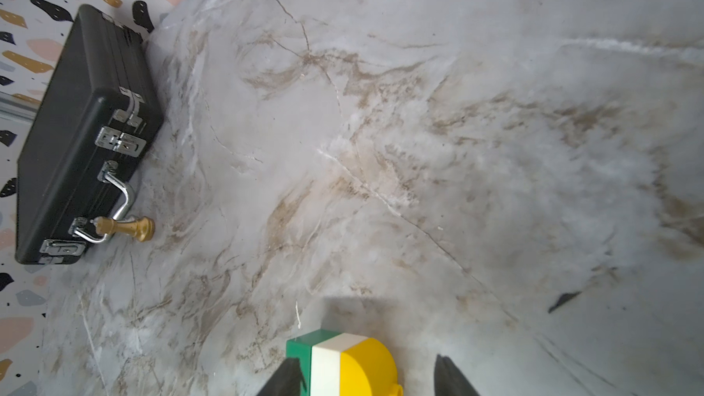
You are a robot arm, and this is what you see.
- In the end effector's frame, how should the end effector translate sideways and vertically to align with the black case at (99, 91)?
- 29.7 centimetres left, 8.0 centimetres up
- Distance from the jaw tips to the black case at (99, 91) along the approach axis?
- 25.0 centimetres
